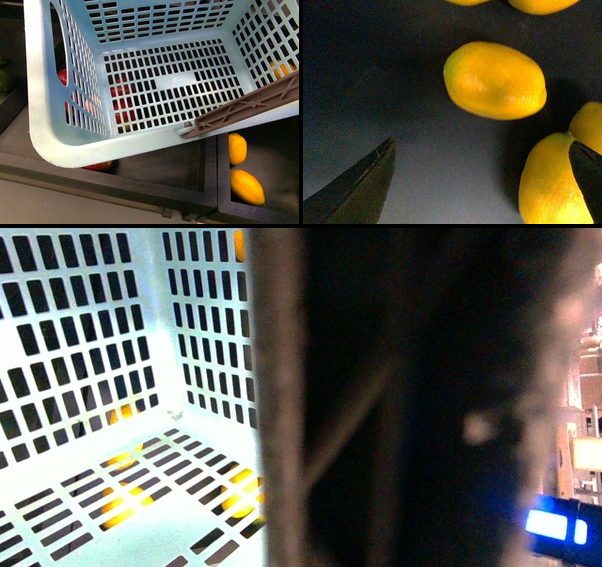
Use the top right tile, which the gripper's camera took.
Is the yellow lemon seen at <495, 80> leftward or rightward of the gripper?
right

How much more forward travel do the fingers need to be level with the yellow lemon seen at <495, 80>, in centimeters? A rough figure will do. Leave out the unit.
5

